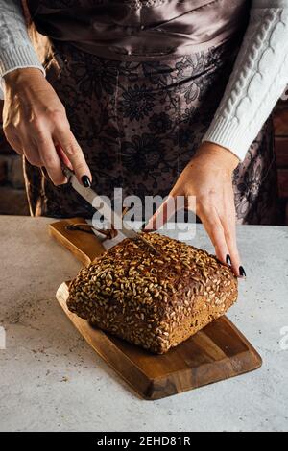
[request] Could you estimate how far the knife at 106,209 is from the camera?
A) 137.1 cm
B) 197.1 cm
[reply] A) 137.1 cm
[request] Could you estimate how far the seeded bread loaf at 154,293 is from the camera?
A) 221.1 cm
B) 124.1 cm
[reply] B) 124.1 cm
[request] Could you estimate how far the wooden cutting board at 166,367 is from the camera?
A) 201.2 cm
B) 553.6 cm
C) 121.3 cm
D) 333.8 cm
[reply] C) 121.3 cm
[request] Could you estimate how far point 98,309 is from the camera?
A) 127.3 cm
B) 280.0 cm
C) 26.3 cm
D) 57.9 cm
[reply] A) 127.3 cm
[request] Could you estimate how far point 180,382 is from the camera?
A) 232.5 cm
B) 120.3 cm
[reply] B) 120.3 cm
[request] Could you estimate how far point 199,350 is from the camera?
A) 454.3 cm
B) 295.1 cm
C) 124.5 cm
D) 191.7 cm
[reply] C) 124.5 cm
